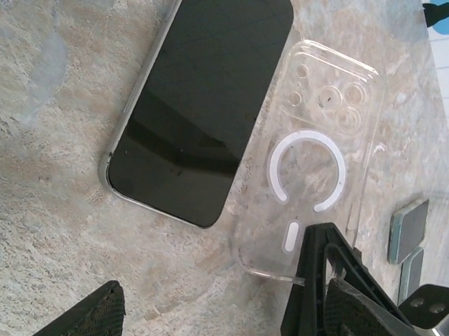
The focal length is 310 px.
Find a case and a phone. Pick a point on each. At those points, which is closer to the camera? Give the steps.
Case: pixel (313, 156), depth ≈ 24.7 cm
Phone: pixel (172, 155), depth ≈ 14.3 cm
Compare the depths: 14.3 < 24.7
Closer to the camera: phone
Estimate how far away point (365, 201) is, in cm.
33.5
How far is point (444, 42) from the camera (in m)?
0.441
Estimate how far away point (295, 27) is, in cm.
21.0
